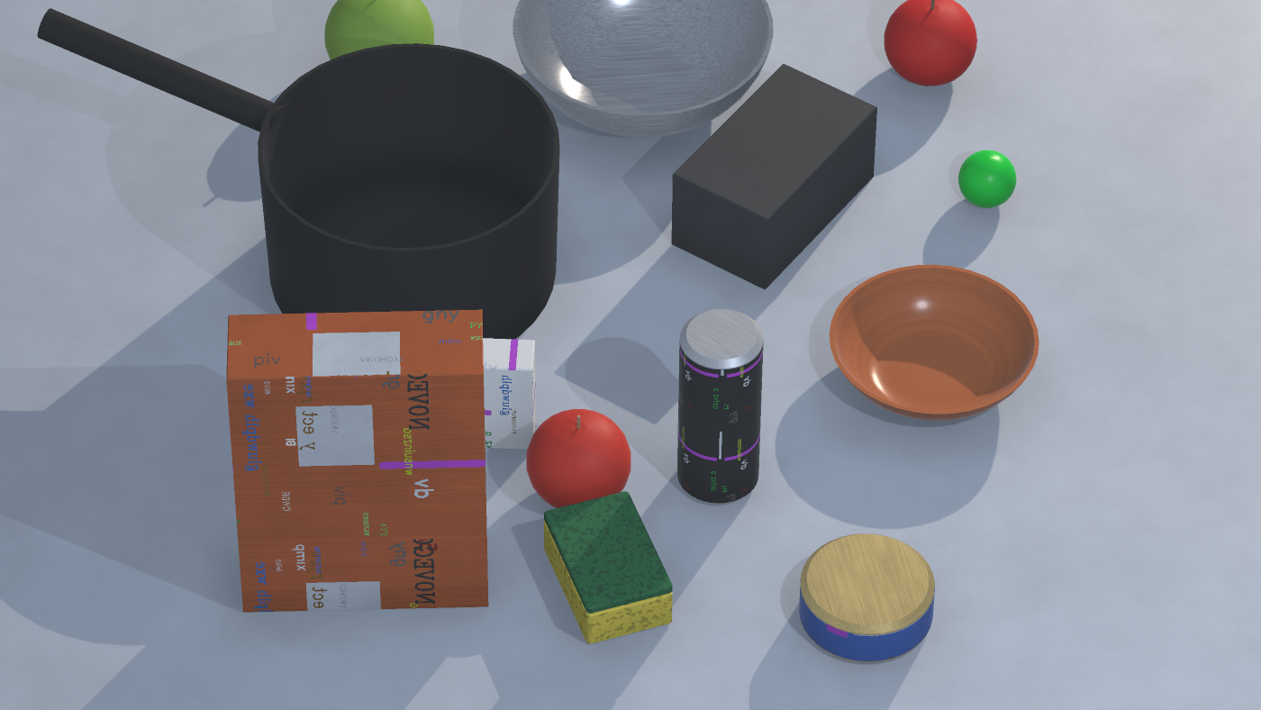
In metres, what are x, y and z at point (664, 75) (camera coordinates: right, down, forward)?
(0.024, -0.197, 3.620)

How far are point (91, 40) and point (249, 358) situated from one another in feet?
1.311

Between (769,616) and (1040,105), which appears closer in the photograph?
(769,616)

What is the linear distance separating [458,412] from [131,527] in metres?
0.289

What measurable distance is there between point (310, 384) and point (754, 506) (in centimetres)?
35.7

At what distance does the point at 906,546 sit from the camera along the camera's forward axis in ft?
10.720

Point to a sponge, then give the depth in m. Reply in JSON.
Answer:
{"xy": [608, 567], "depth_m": 3.252}

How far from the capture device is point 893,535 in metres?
3.321

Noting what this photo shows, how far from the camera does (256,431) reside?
3.152 m

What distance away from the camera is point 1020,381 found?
337.0cm

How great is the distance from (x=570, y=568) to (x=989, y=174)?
459 millimetres

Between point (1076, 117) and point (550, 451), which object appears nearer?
point (550, 451)

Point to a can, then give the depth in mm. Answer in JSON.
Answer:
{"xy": [720, 405], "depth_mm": 3268}

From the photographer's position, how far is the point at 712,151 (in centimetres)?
347.4

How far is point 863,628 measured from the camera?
3.221m

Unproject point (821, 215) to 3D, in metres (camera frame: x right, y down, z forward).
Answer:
(0.130, -0.095, 3.504)

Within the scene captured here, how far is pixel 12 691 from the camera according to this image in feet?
10.580

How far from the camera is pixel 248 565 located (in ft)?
10.628
